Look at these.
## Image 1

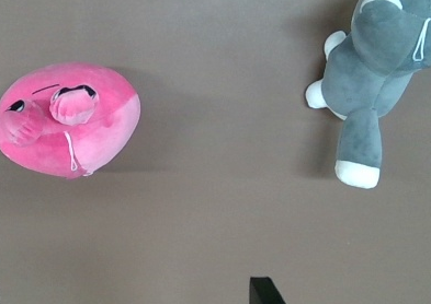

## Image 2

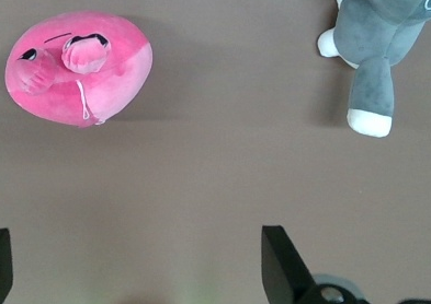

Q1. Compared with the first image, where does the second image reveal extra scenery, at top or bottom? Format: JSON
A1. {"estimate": "bottom"}

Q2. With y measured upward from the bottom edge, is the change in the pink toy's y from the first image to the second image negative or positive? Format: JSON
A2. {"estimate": "positive"}

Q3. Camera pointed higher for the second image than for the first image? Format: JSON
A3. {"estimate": "no"}

